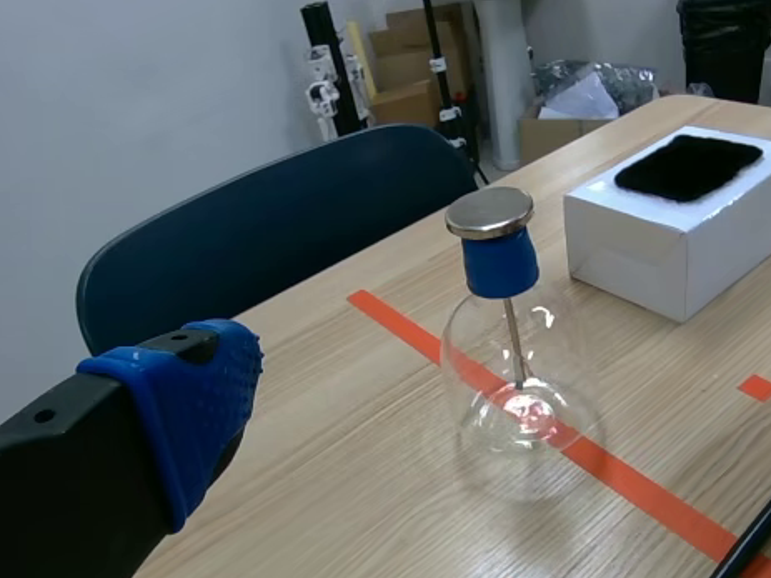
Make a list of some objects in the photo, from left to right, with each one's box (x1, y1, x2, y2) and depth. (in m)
- dark blue chair: [77, 125, 476, 355], 0.649 m
- black stick: [301, 2, 361, 137], 1.714 m
- white plastic holder: [306, 80, 340, 143], 1.822 m
- white plastic holder: [306, 45, 338, 82], 1.776 m
- white plastic holder: [343, 50, 371, 120], 2.125 m
- cardboard box: [370, 22, 471, 95], 2.372 m
- cardboard box: [371, 78, 440, 127], 2.270 m
- cardboard box: [386, 5, 470, 65], 2.383 m
- glass bottle: [441, 187, 598, 460], 0.365 m
- cardboard box: [520, 105, 609, 165], 2.308 m

